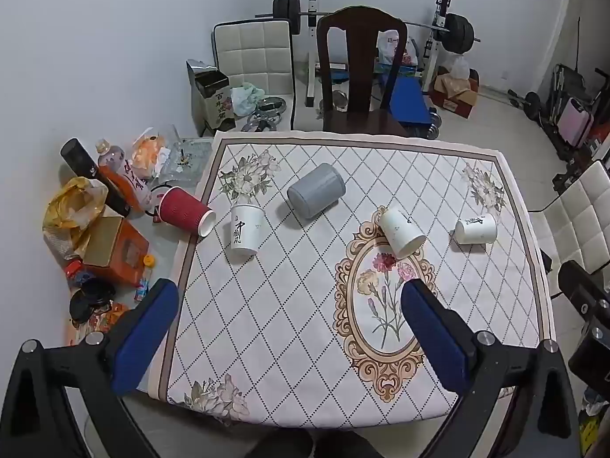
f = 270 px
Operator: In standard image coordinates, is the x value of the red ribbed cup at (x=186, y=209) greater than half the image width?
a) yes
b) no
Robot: b
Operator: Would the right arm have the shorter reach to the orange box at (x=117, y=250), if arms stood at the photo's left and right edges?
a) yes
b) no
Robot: b
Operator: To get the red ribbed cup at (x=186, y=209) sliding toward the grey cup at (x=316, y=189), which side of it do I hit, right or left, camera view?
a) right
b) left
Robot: b
